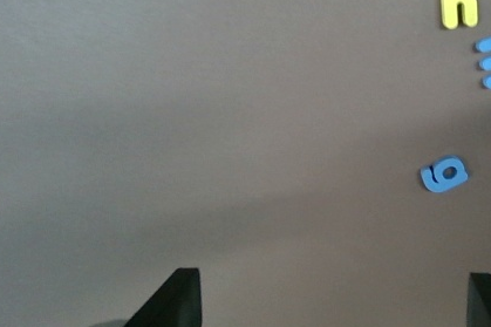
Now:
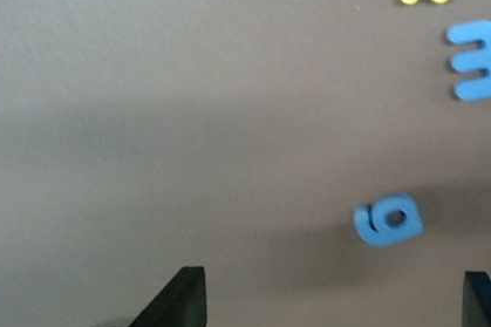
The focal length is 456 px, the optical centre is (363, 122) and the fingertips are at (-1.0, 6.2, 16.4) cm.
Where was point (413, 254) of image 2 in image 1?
[463, 195]
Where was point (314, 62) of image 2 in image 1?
[387, 71]
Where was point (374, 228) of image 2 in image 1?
[436, 181]
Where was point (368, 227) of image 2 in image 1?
[432, 181]
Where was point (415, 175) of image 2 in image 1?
[460, 141]
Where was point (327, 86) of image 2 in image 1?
[397, 86]
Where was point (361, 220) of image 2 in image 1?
[427, 177]
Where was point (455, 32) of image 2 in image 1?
[482, 44]
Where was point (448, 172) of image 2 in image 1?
[482, 137]
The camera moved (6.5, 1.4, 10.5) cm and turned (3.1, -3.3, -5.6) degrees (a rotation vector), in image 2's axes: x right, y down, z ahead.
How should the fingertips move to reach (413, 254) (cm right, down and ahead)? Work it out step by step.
Match in image 1: (463, 195)
Lens distortion: small
Corrected for the turn = (463, 195) rotated by (-3.1, 3.3, 5.6) degrees = (483, 233)
Parallax in x = 483 - 413 = 70 px
Pixels from centre = 483 - 363 = 120 px
Depth = (focal length * move right - pixels from centre * move ahead) / parallax = (456 * 6.5 - 120 * 10.5) / 70 = (2964 - 1260) / 70 = 1704 / 70 = 24.3 cm
Right of the camera = (x - centre x) * depth / focal length = (413 - 363) * 24.3 / 456 = 2.7 cm
Down from the camera = (y - centre y) * depth / focal length = (254 - 122) * 24.3 / 456 = 7.0 cm
Offset = (right, down, depth) - fingertips = (2.7, 7.0, 24.3) - (-1.0, 6.2, 16.4) = (3.7, 0.8, 7.9) cm
Is that point where the fingertips would close? no
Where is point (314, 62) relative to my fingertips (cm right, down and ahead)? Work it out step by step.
Match in image 1: (387, 71)
Lens distortion: small
Corrected for the turn = (387, 71) rotated by (-3.1, 3.3, 5.6) degrees = (417, 99)
Parallax in x = 417 - 314 = 103 px
Pixels from centre = 417 - 363 = 54 px
Depth = (focal length * move right - pixels from centre * move ahead) / parallax = (456 * 6.5 - 54 * 10.5) / 103 = (2964 - 567) / 103 = 2397 / 103 = 23.3 cm
Right of the camera = (x - centre x) * depth / focal length = (314 - 363) * 23.3 / 456 = -2.5 cm
Down from the camera = (y - centre y) * depth / focal length = (62 - 122) * 23.3 / 456 = -3.1 cm
Offset = (right, down, depth) - fingertips = (-2.5, -3.1, 23.3) - (-1.0, 6.2, 16.4) = (-1.5, -9.3, 6.9) cm
Is that point where the fingertips would close? no
